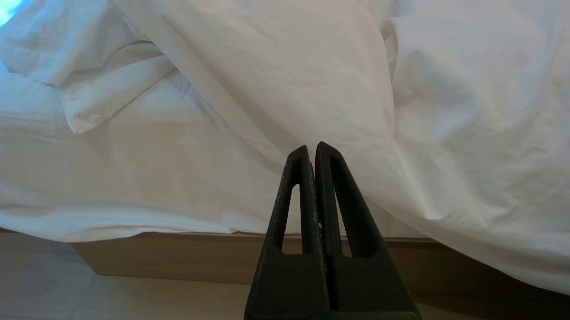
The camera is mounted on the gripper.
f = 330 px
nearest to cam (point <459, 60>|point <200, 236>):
point <459, 60>
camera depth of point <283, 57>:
34.3 centimetres
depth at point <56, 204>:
62.3 centimetres
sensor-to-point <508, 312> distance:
69.5 centimetres
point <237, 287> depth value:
81.6 centimetres
